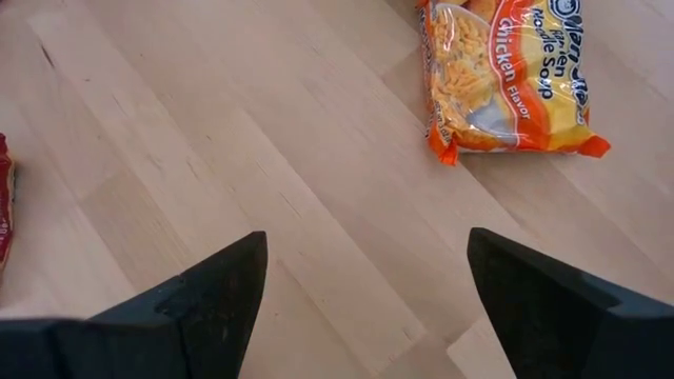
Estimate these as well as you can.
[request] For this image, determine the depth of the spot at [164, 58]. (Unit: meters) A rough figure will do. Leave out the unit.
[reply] 0.28
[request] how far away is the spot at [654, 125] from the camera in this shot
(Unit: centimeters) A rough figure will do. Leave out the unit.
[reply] 24
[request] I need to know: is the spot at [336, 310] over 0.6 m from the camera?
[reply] No
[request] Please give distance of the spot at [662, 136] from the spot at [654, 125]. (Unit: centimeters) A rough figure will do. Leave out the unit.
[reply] 1
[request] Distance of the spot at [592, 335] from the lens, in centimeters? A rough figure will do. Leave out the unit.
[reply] 6
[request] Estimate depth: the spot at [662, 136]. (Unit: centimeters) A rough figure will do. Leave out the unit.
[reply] 24
